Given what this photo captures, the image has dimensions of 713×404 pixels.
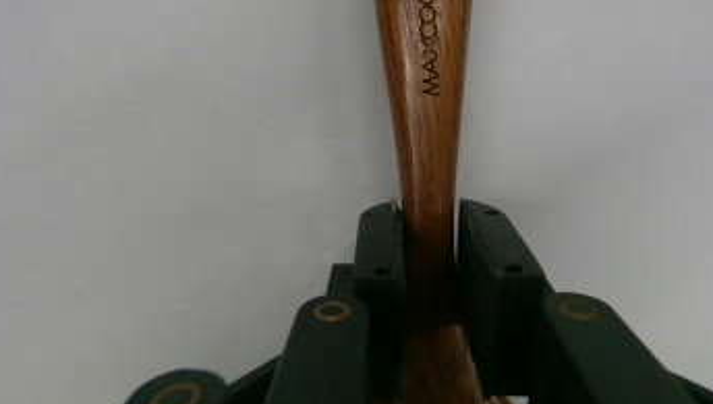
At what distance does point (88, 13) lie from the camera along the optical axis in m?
0.12

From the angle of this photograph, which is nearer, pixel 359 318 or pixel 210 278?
pixel 359 318

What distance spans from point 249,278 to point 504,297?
0.07 m

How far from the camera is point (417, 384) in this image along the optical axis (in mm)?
85

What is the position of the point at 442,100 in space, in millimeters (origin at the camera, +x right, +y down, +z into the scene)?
(17, -20, 90)

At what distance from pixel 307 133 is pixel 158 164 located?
0.131 ft

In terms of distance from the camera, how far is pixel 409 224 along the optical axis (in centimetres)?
9.2

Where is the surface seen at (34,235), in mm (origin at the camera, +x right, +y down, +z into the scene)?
(-83, 9, 120)

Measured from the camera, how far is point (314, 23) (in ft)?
0.41

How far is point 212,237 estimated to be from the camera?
0.12 meters

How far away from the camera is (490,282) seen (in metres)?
0.07

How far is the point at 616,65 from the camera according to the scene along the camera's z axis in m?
0.12

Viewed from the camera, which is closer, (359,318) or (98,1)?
(359,318)

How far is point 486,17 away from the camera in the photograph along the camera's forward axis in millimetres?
124

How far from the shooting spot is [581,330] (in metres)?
0.06

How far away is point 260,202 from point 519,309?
7.3cm

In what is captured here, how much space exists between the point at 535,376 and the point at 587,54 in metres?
0.09

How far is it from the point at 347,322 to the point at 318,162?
0.06 m

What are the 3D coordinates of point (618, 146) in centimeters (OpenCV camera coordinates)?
(7.3, -1.6, 12.2)

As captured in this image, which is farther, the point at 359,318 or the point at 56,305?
the point at 56,305
